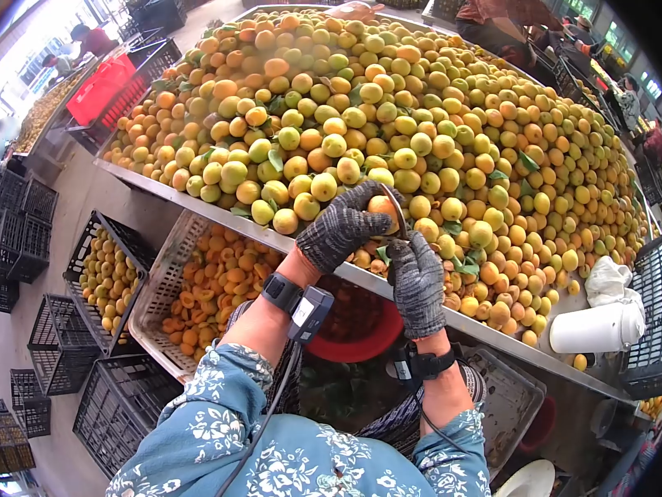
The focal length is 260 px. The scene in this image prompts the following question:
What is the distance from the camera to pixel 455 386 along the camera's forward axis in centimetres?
26.9

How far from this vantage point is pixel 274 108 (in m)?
0.459

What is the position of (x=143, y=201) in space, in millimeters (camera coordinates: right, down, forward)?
(-846, -232, 918)

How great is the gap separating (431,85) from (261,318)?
0.612m

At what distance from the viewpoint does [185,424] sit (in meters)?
0.170

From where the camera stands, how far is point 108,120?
518mm

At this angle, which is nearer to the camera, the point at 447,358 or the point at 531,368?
the point at 447,358

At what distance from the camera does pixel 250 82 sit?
46.3 cm

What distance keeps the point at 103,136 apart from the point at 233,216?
665 millimetres

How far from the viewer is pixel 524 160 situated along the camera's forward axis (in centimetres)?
43.2

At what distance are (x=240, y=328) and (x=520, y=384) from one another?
737mm

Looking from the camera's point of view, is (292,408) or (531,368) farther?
(531,368)

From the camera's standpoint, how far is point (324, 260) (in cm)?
31.2

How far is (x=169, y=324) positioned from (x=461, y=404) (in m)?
0.801

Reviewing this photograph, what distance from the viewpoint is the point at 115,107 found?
1.712 ft

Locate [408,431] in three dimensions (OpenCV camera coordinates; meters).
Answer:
(0.136, 0.304, 0.333)

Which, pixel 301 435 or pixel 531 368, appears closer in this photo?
pixel 301 435

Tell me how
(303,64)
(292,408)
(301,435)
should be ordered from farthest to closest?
1. (303,64)
2. (292,408)
3. (301,435)

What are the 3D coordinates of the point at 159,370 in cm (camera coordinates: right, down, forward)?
(-64.4, 45.2, 71.8)

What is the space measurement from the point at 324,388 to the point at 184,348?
1.502 ft

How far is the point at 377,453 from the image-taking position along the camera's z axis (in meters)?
0.252

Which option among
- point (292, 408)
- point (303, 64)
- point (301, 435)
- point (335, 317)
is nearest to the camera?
point (301, 435)

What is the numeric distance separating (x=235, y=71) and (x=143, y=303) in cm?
67.9
